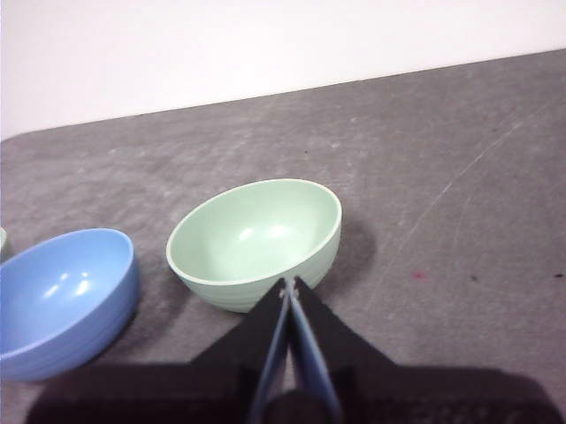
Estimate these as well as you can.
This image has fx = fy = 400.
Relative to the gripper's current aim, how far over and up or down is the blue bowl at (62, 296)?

7.9 inches left / 4.9 inches down

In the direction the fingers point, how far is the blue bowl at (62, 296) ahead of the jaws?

Approx. 7.3 inches

